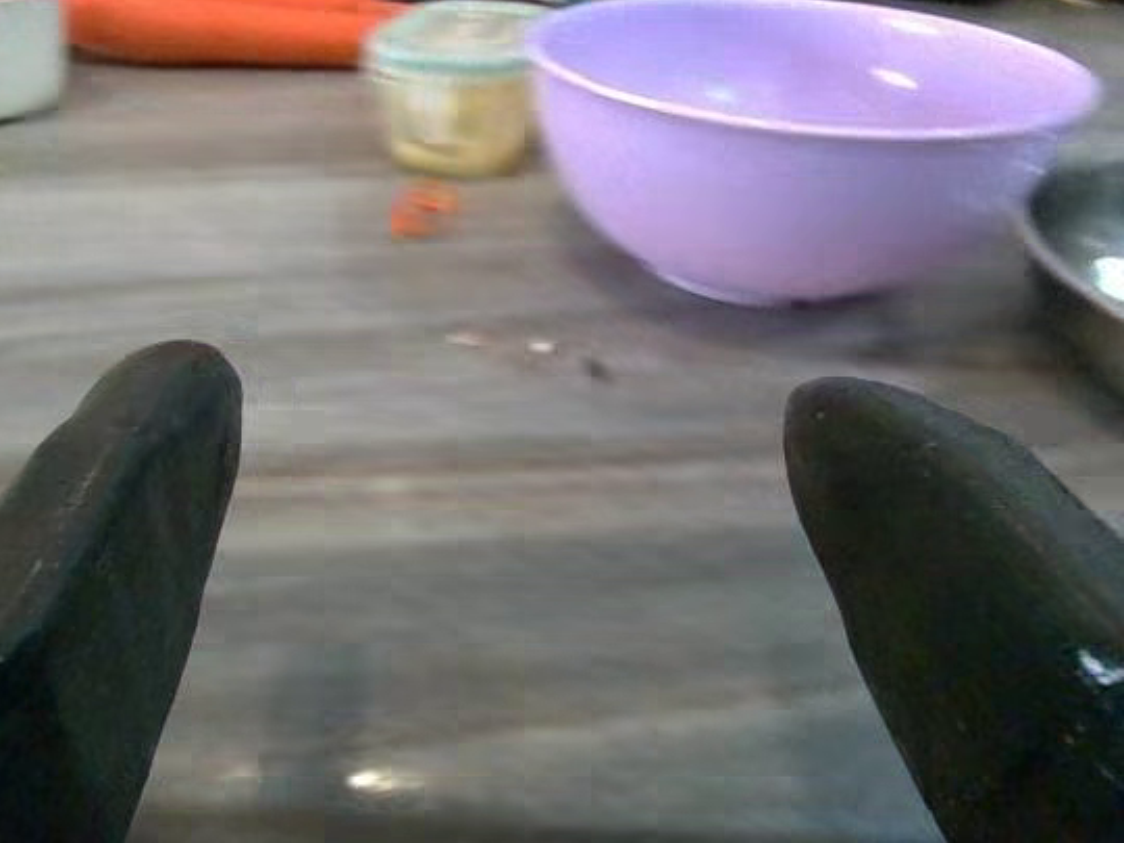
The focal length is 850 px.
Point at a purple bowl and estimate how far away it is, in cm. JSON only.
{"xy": [792, 134], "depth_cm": 17.7}
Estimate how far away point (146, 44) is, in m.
0.44
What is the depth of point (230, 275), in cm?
25.8
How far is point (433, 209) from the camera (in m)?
0.30
